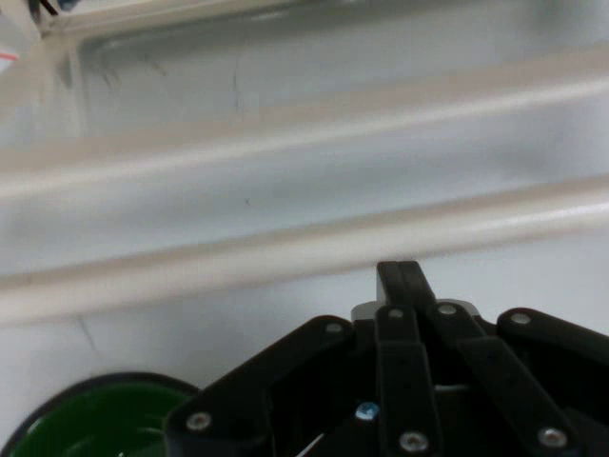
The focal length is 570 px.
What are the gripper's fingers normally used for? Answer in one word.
Grasping
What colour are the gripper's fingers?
Black
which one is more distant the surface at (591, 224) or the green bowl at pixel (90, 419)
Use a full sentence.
Between the surface at (591, 224) and the green bowl at pixel (90, 419), the object deeper in the scene is the green bowl at pixel (90, 419).
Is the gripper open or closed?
The gripper is closed.
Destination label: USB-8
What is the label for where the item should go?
The item should go to the place labelled USB-8.
